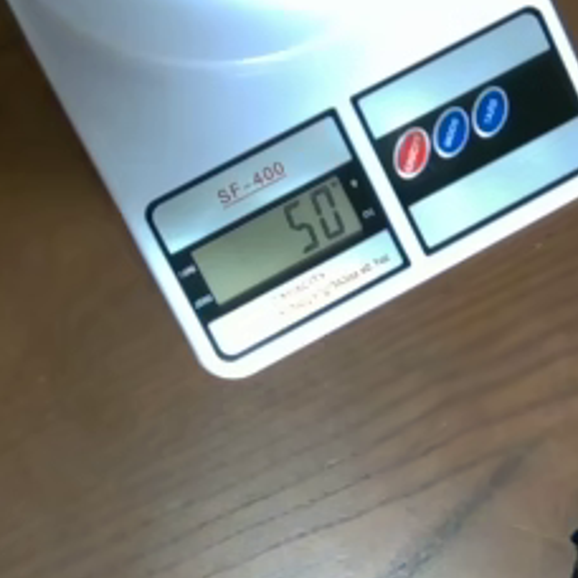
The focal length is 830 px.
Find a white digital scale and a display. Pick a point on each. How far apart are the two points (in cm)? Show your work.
White digital scale: at (323, 92), depth ≈ 25.4 cm
Display: at (313, 219), depth ≈ 25.7 cm
Gap across the image ≈ 3.9 cm
Depth gap = 25.7 − 25.4 = 0.3 cm
Distance = √(gap across the image² + depth gap²) = √(3.9² + 0.3²) = 3.9 cm
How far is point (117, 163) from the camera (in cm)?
25.0
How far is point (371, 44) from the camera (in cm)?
25.5
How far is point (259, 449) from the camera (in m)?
0.272
